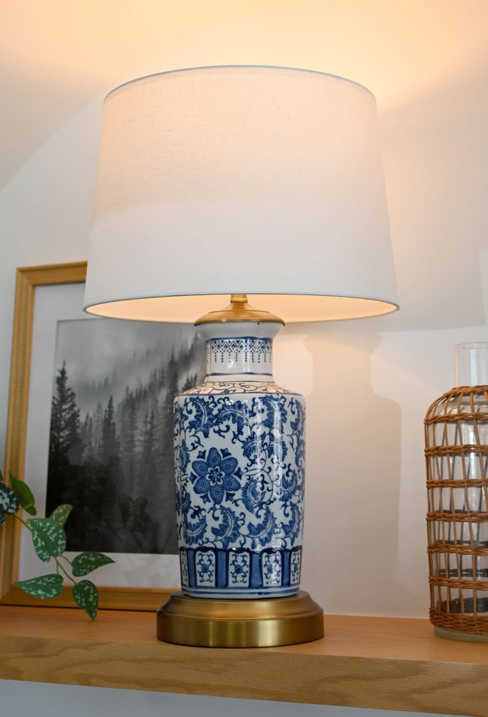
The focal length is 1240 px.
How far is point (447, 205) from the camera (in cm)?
147.9
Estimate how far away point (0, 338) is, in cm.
170.1
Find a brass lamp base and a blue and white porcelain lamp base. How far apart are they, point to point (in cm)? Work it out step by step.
Brass lamp base: pixel (240, 621), depth ≈ 125.2 cm
Blue and white porcelain lamp base: pixel (241, 495), depth ≈ 127.0 cm
Gap across the image ≈ 12.4 cm
Depth gap = 127.0 - 125.2 = 1.8 cm
Straight-line distance = √(gap across the image² + depth gap²) = √(12.4² + 1.8²) = 12.5 cm
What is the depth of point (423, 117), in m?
1.50
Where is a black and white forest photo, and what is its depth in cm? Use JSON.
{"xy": [119, 430], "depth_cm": 159.2}
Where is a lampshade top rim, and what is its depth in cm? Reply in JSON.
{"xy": [232, 66], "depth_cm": 124.8}
